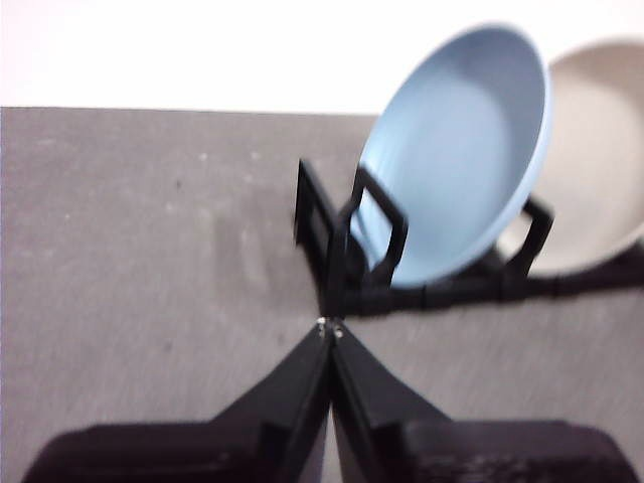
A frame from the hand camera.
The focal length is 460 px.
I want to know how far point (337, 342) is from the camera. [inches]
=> That's 4.5 in.
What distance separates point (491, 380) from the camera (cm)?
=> Somewhere near 30.1 cm.
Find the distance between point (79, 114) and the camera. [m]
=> 0.652 m, roughly.
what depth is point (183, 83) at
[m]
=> Close to 0.711 m.
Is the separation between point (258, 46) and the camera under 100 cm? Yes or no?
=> yes
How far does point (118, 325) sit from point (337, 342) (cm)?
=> roughly 24.3 cm
